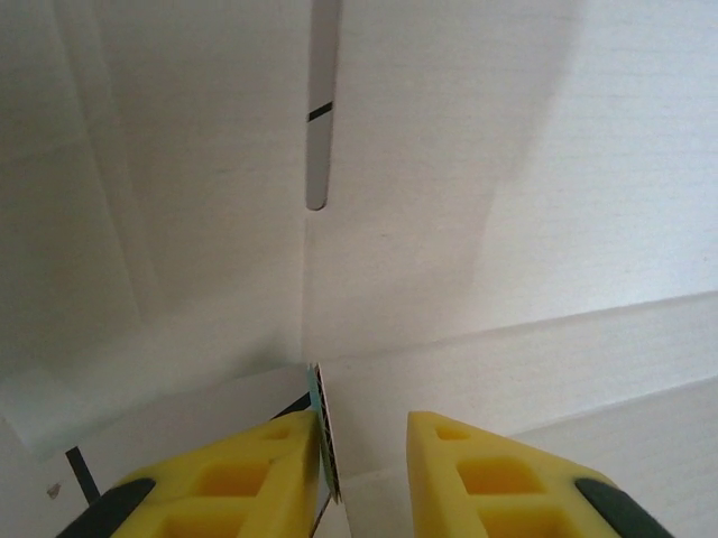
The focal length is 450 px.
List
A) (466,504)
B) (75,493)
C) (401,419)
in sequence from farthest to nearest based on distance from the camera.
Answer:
(75,493)
(401,419)
(466,504)

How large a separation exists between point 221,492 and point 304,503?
0.046ft

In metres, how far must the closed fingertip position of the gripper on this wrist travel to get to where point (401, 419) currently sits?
0.03

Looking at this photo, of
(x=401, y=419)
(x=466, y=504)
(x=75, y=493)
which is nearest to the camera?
(x=466, y=504)

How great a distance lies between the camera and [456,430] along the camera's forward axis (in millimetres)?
80

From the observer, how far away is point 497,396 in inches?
4.91

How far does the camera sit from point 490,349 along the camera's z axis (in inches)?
5.09

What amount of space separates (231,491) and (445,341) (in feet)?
0.24

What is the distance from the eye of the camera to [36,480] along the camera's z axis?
13.9cm

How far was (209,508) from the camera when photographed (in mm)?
58

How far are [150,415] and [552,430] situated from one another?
0.416ft

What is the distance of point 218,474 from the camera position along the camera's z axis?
0.07m

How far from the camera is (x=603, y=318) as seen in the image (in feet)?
0.46

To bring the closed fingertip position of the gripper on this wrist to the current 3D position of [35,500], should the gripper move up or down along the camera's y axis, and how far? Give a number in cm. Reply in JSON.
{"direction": "down", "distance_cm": 3.7}

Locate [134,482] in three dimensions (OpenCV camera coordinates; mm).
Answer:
(-32, 31, 64)

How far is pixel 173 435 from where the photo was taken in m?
0.14

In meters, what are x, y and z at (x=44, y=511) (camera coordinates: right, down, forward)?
(-0.096, 0.074, 0.136)

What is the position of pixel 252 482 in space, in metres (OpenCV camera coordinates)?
(-0.017, 0.034, 0.072)

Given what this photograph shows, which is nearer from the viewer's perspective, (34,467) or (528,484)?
(528,484)

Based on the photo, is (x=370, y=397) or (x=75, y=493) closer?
(x=370, y=397)

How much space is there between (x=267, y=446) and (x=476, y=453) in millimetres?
34

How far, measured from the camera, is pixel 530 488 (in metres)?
0.07

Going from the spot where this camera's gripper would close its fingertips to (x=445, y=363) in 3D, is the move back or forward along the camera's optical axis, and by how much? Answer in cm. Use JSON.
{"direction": "forward", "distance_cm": 3.1}

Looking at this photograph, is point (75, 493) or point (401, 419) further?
point (75, 493)

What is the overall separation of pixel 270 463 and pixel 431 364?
6.5 cm

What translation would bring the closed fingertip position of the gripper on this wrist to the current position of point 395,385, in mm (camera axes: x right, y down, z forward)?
(9, -3, 26)
